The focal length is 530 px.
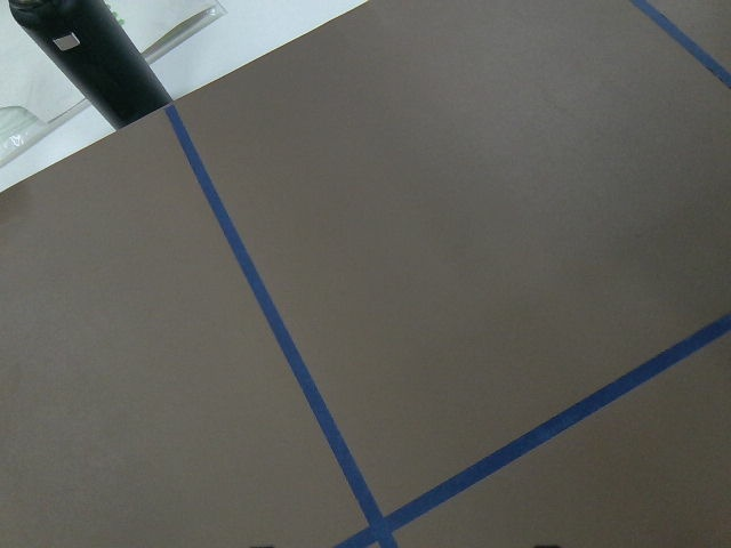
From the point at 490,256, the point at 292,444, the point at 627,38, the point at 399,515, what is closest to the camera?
the point at 399,515

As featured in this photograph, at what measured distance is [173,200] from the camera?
0.44 m

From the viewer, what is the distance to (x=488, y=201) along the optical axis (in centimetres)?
40.4

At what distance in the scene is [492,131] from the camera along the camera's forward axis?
426 mm

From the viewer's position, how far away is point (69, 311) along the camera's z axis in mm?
415

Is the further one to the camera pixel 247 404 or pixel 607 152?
pixel 607 152

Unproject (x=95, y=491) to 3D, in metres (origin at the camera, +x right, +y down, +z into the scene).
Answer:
(-0.185, 0.147, 0.362)

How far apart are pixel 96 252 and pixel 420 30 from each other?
33.8cm

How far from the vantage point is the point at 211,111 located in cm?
47.0

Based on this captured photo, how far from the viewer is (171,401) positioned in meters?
0.38

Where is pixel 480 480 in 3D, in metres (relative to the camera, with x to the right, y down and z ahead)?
(0.071, 0.127, 0.332)

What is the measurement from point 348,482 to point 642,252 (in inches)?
10.08

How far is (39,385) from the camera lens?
0.40 meters

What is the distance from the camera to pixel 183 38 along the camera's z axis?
1.998 feet

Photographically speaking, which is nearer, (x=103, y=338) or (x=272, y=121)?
(x=103, y=338)

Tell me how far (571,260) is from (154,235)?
0.32 m

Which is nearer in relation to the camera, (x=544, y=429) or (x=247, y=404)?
(x=544, y=429)

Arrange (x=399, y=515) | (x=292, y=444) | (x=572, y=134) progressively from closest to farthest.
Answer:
(x=399, y=515)
(x=292, y=444)
(x=572, y=134)

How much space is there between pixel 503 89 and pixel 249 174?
0.22 meters

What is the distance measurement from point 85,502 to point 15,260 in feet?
0.69

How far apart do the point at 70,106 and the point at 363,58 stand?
374 millimetres

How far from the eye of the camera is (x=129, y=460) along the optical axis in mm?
367

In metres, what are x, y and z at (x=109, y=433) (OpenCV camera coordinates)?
(-0.182, 0.111, 0.376)
